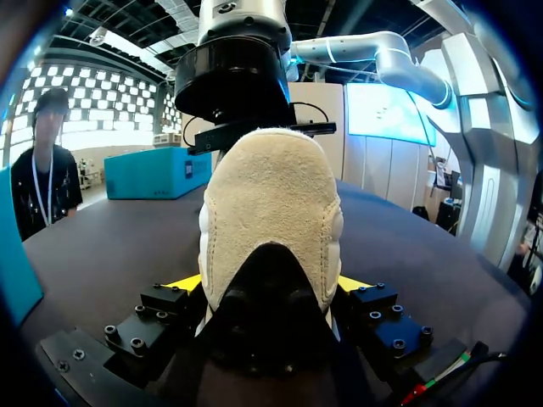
Say how far the spot at pixel column 198, row 62 is from the spot at pixel column 221, row 230.
[A] 6.4 centimetres
[B] 10.0 centimetres
[B]
Is the spot at pixel column 196, row 214 further away from the camera than the spot at pixel column 387, row 298?
[A] Yes
[B] No
[A]
More than 1000 centimetres between the camera and the spot at pixel column 140, row 129?
[A] No
[B] Yes
[A]
i need the depth for the spot at pixel column 198, row 62
[A] 11.9 centimetres
[B] 7.5 centimetres
[B]
the camera and the spot at pixel column 221, row 230 more than 10 centimetres apart?
[A] Yes
[B] No
[B]
